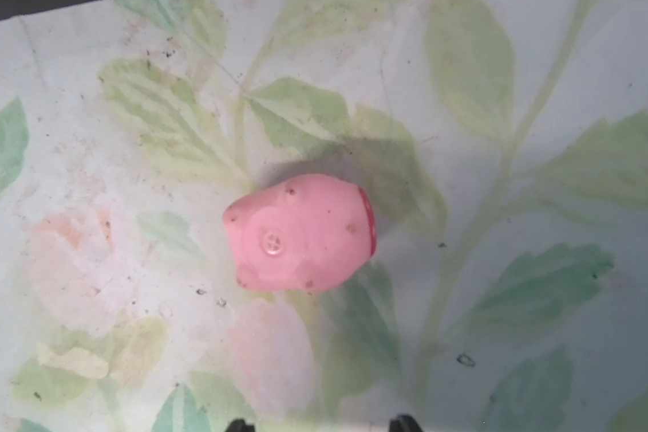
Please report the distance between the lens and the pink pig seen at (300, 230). In camera coordinates, the pink pig seen at (300, 230) has a depth of 0.103 m.
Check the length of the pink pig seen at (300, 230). End to end, the pink pig seen at (300, 230) spans about 0.041 m.
